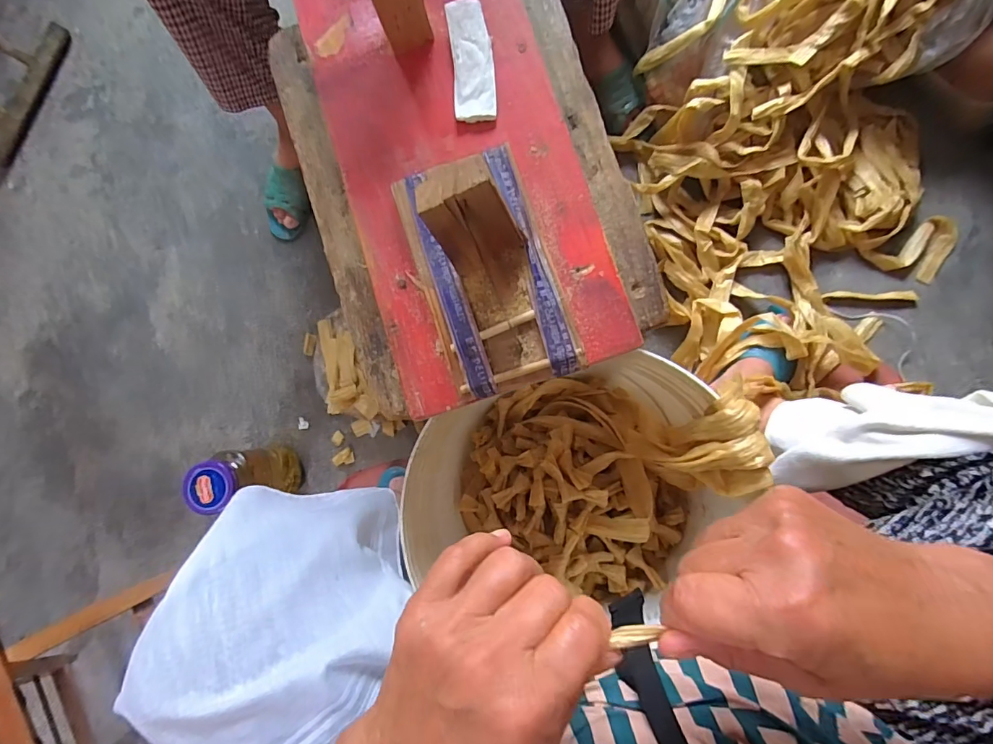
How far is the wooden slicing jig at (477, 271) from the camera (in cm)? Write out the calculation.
Edge pixels: (447, 163), (527, 383)
Actual size ~ 14.0 cm
Size in the image = sqrt((527 - 447)**2 + (383 - 163)**2) = 234 px
Focal length ~ 460 px
Depth = focal length * actual size / size in the image = 460 * 14.0 / 234 = 27.5 cm
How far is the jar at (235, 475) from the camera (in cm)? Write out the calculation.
Edge pixels: (182, 493), (302, 462)
Actual size ~ 19.2 cm
Size in the image = sqrt((302 - 182)**2 + (493 - 462)**2) = 124 px
Depth = focal length * actual size / size in the image = 460 * 19.2 / 124 = 71.2 cm
